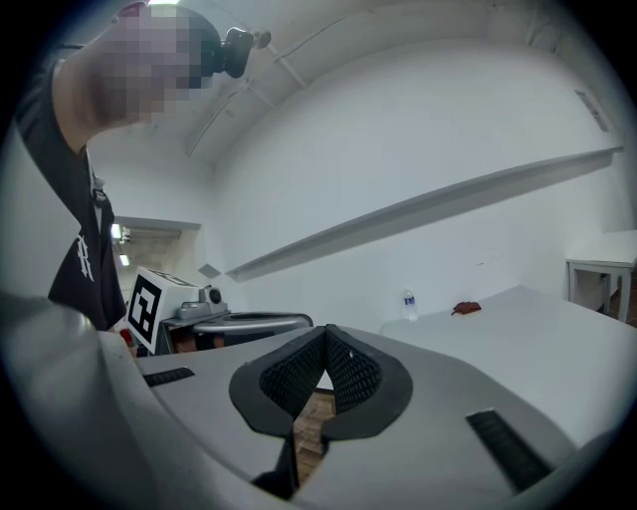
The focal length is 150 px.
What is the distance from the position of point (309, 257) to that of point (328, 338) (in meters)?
0.985

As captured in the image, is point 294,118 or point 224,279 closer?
point 294,118

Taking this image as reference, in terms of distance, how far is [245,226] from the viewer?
1.238m

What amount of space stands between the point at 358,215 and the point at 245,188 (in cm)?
110.2

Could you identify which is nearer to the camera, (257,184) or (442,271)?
(442,271)

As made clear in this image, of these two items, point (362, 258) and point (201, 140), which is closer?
point (362, 258)

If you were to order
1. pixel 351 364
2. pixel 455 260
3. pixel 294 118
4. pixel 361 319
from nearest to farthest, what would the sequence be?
pixel 351 364 < pixel 455 260 < pixel 361 319 < pixel 294 118

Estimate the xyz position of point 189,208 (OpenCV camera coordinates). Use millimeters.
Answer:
(-1435, -478, 1311)

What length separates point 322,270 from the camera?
1.029m

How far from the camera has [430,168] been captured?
0.604 meters

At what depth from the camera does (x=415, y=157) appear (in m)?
0.635

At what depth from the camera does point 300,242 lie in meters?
1.009

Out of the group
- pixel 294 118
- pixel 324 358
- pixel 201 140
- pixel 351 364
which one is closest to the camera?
pixel 351 364

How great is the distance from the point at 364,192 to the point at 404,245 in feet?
1.228

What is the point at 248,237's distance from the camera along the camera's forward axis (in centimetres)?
121.5

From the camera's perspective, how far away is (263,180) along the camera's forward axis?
1.149m

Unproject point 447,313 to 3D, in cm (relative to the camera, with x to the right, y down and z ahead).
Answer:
(70.8, 34.1, 65.8)

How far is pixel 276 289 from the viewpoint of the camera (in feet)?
4.060

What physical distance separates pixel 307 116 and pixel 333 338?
1.442 m

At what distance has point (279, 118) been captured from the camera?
3.631 feet

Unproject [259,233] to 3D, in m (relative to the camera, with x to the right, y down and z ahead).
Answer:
(-0.489, -0.149, 1.149)

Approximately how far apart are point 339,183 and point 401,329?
0.892m

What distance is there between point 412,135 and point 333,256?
34.22 inches
